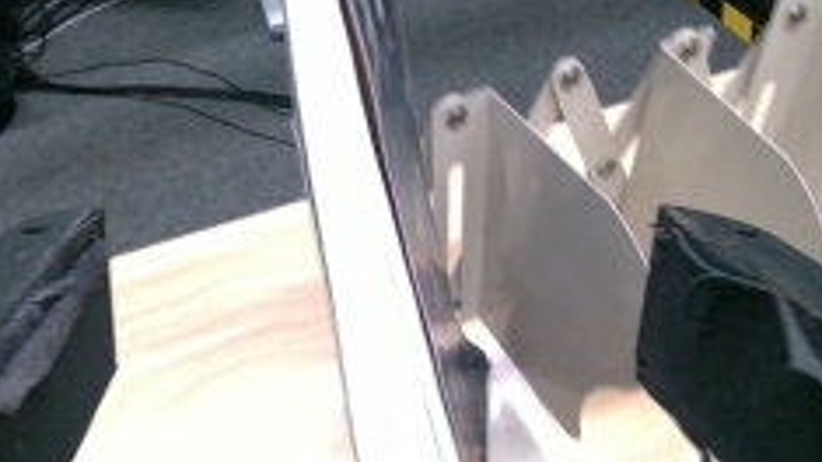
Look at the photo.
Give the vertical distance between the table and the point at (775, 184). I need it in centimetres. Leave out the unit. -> 13.2
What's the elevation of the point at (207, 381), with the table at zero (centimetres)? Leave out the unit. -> 0.0
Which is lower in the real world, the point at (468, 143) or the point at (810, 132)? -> point at (810, 132)
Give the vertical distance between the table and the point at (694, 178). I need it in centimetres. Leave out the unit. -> 10.9
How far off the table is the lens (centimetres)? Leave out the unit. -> 32.3
